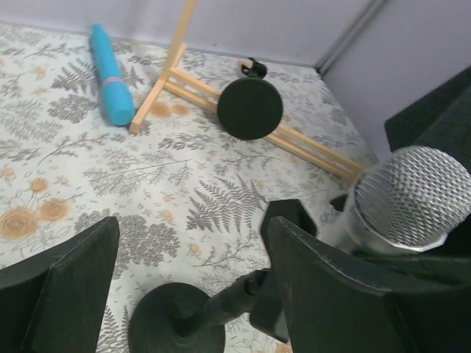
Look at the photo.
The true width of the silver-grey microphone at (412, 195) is 63mm.
